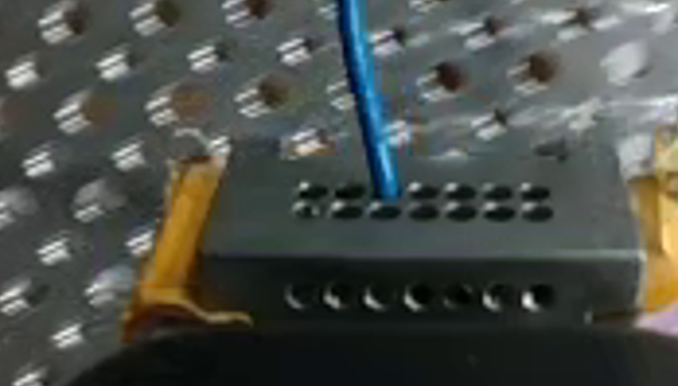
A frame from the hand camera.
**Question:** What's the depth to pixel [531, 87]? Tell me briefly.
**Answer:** About 10.4 inches from the camera.

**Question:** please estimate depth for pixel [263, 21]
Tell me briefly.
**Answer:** Close to 10.5 inches.

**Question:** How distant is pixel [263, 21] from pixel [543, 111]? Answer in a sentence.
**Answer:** They're about 2.6 inches apart.

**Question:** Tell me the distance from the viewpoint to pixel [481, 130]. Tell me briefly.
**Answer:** Close to 10.5 inches.

